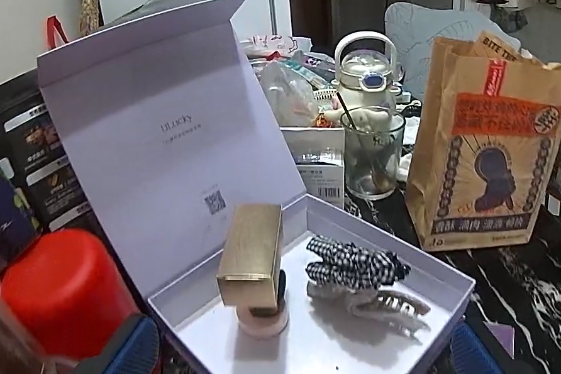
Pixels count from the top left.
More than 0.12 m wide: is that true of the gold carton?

no

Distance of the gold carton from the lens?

0.310 m from the camera.

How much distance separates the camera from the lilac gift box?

The depth is 0.356 m.

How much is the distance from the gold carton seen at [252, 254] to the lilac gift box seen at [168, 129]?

The distance is about 0.153 m.

